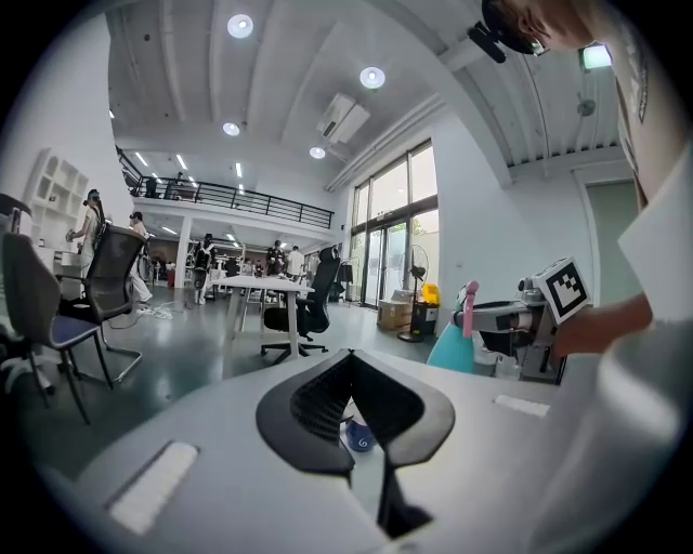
Query: I need to know which is nearer the camera, the spot at pixel (367, 274) or the spot at pixel (322, 211). Reply in plain English.
Result: Looking at the spot at pixel (367, 274) and the spot at pixel (322, 211), the camera sits closer to the spot at pixel (367, 274).
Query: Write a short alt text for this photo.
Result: A black gripper over a table in a busy, high-ceilinged indoor workspace.
Query: 0.1 meters: is the point at (453, 346) farther than that from the camera?
Result: Yes
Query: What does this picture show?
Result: A fisheye view from a gripper over a pale table in a large, bright workspace, with desks, chairs, people and a railed upper level in the background.
Query: Check if the spot at pixel (476, 245) is closer to camera than the spot at pixel (362, 277).
Result: Yes
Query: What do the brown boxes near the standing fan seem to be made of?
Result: Cardboard
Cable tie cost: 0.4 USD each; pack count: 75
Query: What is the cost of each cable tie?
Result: 0.4 USD
